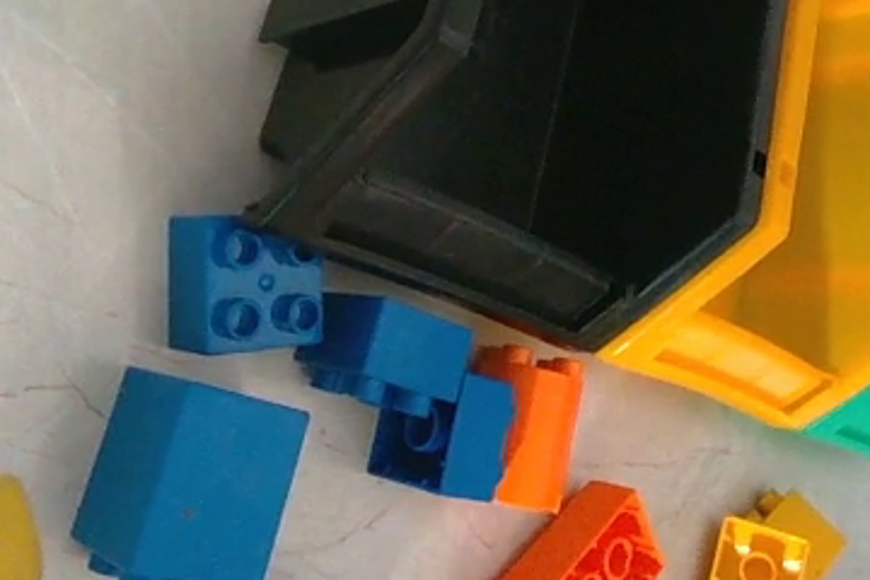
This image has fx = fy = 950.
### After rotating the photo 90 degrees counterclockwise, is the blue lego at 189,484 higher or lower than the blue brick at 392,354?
lower

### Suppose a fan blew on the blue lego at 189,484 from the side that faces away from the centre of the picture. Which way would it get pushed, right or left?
right

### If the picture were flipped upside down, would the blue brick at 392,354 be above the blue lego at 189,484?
no

